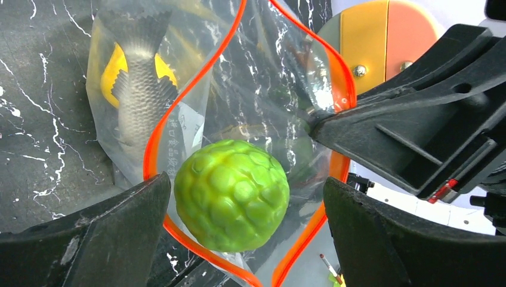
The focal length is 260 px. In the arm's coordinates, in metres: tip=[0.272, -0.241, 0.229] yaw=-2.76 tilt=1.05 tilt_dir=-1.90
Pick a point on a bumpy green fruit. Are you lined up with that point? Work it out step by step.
Bumpy green fruit: at (231, 194)
Where the gripper would land if lowered vertically: (117, 146)
Error right in the picture ≈ -0.027 m, ignoring height (the point only appears right of the landing spot because of the viewpoint)
Error up in the picture ≈ 0.002 m
Picture right, in the arm's axes = (cos(yaw), sin(yaw)) = (cos(-2.76), sin(-2.76)) = (-0.928, -0.372)
Picture up, in the arm's axes = (-sin(yaw), cos(yaw)) = (0.372, -0.928)
Move = error right × picture right + error up × picture up = -0.027 × (-0.928, -0.372) + 0.002 × (0.372, -0.928) = (0.026, 0.008) m
Target = tip + move = (0.272, -0.241) + (0.026, 0.008) = (0.298, -0.233) m
Distance to move = √(0.026² + 0.008²) = 0.027 m
Lined up (within 0.02 m)? 0.027 ≥ 0.02, so no
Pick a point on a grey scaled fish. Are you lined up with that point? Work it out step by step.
Grey scaled fish: at (140, 89)
Where the gripper would land if lowered vertically: (117, 146)
Error right in the picture ≈ 0.004 m
Error up in the picture ≈ 0.056 m
Picture right, in the arm's axes = (cos(yaw), sin(yaw)) = (cos(-2.76), sin(-2.76)) = (-0.928, -0.372)
Picture up, in the arm's axes = (-sin(yaw), cos(yaw)) = (0.372, -0.928)
Move = error right × picture right + error up × picture up = 0.004 × (-0.928, -0.372) + 0.056 × (0.372, -0.928) = (0.017, -0.053) m
Target = tip + move = (0.272, -0.241) + (0.017, -0.053) = (0.289, -0.294) m
Distance to move = √(0.017² + (-0.053)²) = 0.056 m
Lined up (within 0.02 m)? 0.056 ≥ 0.02, so no
